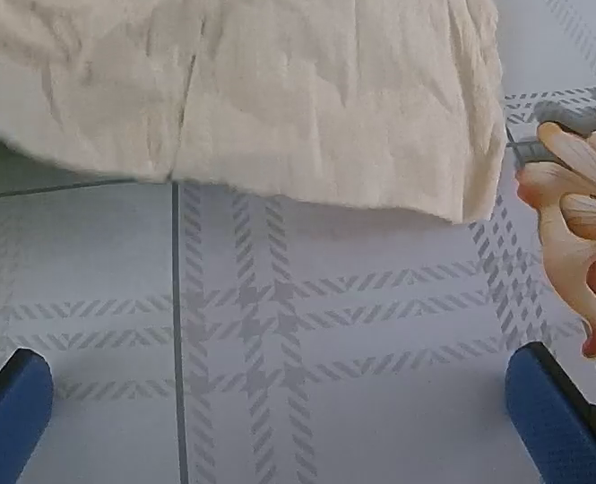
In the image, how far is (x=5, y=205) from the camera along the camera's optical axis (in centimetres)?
14.7

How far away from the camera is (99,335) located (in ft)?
0.42

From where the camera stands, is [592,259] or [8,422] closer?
[8,422]

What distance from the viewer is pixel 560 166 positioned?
0.15 m

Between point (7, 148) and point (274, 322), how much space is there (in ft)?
0.34

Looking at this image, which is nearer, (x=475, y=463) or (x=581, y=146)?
(x=475, y=463)

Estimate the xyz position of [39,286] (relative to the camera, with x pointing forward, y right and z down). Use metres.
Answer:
(0.134, -0.068, 0.012)

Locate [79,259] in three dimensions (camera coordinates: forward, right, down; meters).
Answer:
(0.138, -0.058, 0.005)

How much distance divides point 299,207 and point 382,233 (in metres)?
0.02

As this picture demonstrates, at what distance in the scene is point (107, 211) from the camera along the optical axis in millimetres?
146

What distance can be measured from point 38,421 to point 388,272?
0.294 ft

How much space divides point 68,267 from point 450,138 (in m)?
0.10

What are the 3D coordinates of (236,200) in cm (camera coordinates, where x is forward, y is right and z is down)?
(14.8, -1.7, -1.1)

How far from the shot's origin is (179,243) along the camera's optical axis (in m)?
0.14

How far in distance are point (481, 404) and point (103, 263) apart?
100mm

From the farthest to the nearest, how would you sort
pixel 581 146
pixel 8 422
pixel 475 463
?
1. pixel 581 146
2. pixel 475 463
3. pixel 8 422

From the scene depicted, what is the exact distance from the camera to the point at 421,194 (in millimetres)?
131

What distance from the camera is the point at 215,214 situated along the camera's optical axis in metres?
0.14

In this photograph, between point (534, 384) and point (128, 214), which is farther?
point (128, 214)

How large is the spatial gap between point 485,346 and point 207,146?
0.08m

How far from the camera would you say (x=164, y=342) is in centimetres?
12.7

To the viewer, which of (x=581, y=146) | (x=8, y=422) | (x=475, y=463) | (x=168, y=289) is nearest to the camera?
(x=8, y=422)

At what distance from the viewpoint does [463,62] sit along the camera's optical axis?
0.13 m
